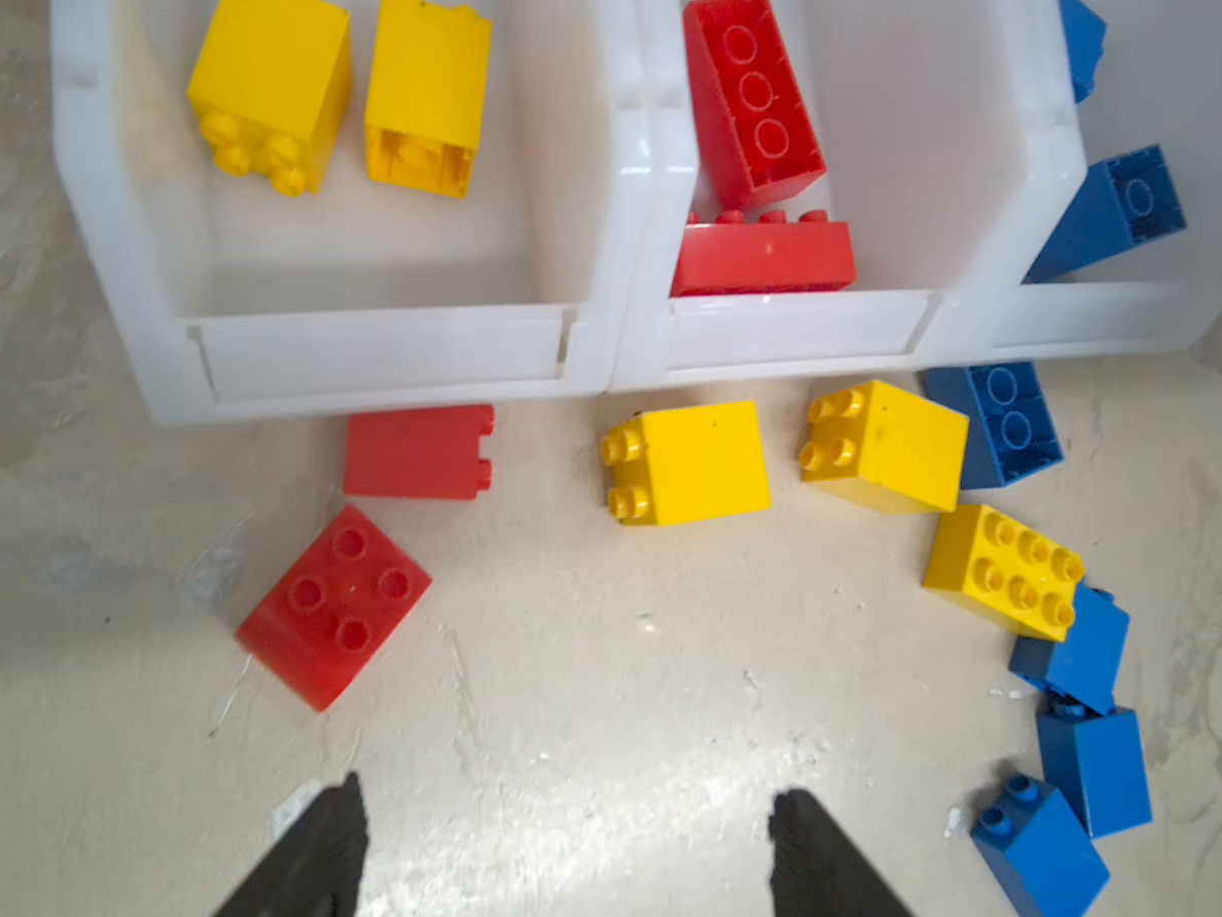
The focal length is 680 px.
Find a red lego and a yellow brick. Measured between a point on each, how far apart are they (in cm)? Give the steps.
Red lego: pixel (351, 586), depth ≈ 18.4 cm
Yellow brick: pixel (688, 455), depth ≈ 20.0 cm
Offset across the image ≈ 9.9 cm
Depth offset = 20.0 - 18.4 = 1.6 cm
Total distance = √(offset across the image² + depth offset²) = √(9.9² + 1.6²) = 10.0 cm
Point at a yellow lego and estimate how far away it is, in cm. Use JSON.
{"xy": [270, 89], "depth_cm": 17.9}
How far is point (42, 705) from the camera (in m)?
0.179
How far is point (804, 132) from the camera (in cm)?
23.0
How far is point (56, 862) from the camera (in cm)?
17.6
